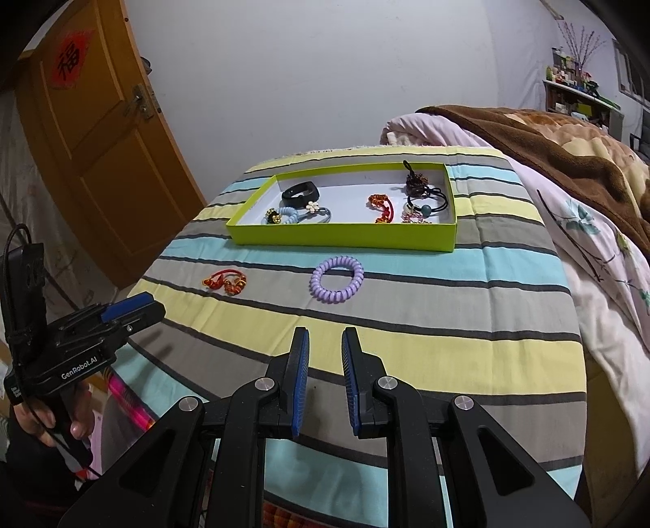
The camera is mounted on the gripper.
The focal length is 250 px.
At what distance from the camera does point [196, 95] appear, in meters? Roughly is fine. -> 0.97 meters
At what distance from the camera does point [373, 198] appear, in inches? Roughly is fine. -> 12 inches
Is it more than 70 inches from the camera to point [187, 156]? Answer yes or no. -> no
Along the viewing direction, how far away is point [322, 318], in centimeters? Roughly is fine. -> 22 centimeters
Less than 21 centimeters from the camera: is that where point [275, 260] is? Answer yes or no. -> no
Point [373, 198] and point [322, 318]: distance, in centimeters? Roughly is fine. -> 18 centimeters
